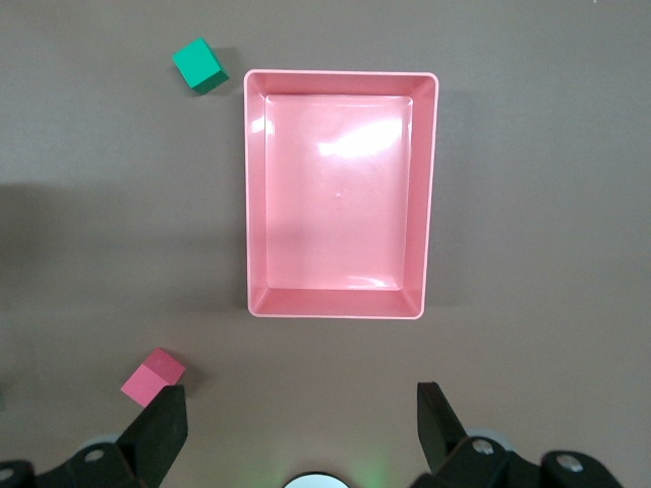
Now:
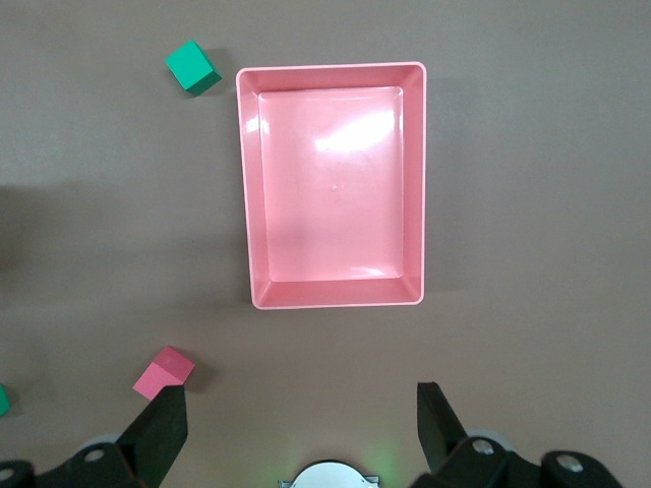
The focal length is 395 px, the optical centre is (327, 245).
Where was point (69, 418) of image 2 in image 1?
[54, 416]
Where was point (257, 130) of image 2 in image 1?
[262, 132]
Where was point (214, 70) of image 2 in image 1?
[221, 70]
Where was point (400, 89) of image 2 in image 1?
[410, 99]
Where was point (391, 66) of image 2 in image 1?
[402, 75]
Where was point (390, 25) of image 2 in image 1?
[402, 34]
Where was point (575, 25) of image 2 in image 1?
[590, 44]
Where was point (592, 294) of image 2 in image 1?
[594, 316]
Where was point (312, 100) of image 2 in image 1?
[320, 105]
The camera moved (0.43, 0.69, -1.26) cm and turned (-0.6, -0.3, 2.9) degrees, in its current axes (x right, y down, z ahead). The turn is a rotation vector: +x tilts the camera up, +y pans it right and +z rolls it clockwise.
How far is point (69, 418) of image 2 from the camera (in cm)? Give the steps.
Match in image 1: (54, 416)
Lens distortion: small
With the camera's turn undone = (54, 416) rotated by (0.6, 0.3, -2.9) degrees = (67, 424)
Shift in y = 424 − 418 = 6 px, too small to triangulate
Depth by eye ≈ 70.7 cm
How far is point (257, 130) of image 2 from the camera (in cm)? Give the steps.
Match in image 1: (262, 132)
Lens distortion: small
With the camera's turn undone = (262, 132) rotated by (0.6, 0.3, -2.9) degrees = (258, 131)
Shift in x = 258 − 257 = 1 px, too small to triangulate
Depth by eye ≈ 58.8 cm
